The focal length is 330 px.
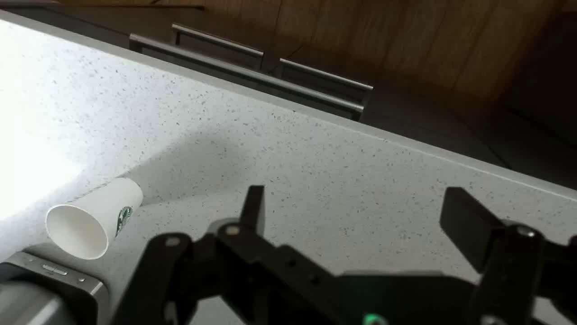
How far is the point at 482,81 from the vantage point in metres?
1.319

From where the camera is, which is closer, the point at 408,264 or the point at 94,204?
the point at 94,204

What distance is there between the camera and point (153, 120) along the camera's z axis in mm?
412

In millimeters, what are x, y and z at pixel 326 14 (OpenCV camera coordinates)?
(139, -590, 1309)

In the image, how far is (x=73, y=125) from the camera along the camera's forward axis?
43.4 cm

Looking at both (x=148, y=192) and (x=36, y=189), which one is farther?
(x=36, y=189)

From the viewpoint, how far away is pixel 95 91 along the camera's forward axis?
1.339ft

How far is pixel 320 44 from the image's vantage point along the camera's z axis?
1.357m

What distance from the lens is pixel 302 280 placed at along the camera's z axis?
8.5 cm

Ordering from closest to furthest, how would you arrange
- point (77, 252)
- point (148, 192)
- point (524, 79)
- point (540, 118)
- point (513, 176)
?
point (513, 176), point (77, 252), point (148, 192), point (540, 118), point (524, 79)

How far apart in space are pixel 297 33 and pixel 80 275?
114.4 cm

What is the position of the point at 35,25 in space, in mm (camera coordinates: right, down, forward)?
(-304, -164, 394)

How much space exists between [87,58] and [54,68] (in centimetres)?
4.9

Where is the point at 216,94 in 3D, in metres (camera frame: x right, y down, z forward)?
(-0.087, -0.081, 0.385)

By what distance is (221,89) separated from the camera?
1.252 ft

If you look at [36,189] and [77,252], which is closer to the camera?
[77,252]

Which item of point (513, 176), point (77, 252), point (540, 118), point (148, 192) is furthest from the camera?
point (540, 118)

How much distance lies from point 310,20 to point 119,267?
1.142 meters

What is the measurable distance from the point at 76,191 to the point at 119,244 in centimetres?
10.2

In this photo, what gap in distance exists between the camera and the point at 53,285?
519 mm

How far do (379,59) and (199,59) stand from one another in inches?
41.84

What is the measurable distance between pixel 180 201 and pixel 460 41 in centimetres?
126.3

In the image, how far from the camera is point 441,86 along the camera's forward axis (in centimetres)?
135.2
